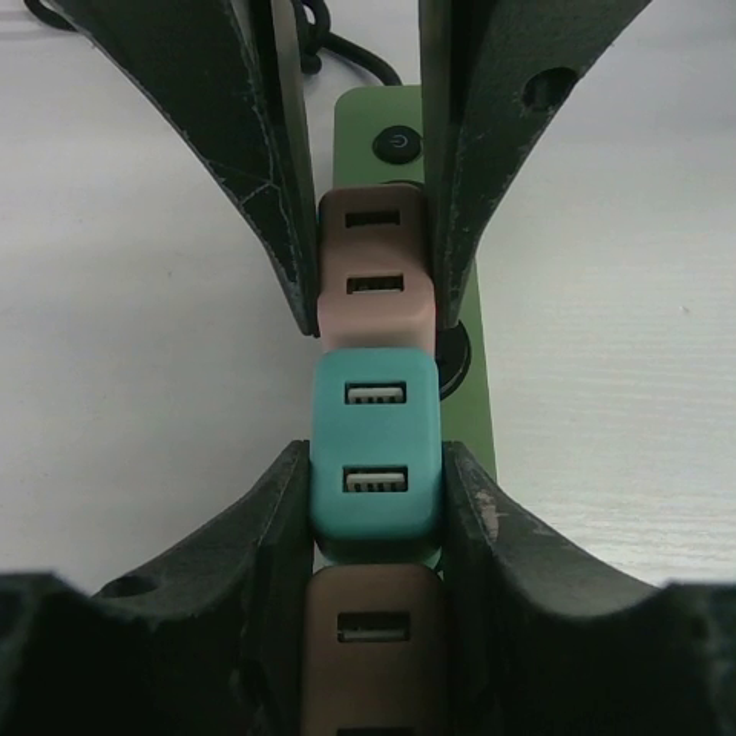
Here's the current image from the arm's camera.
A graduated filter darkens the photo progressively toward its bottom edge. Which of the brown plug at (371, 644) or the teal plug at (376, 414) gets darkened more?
the brown plug
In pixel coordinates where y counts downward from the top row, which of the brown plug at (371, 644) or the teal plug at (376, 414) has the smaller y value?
the teal plug
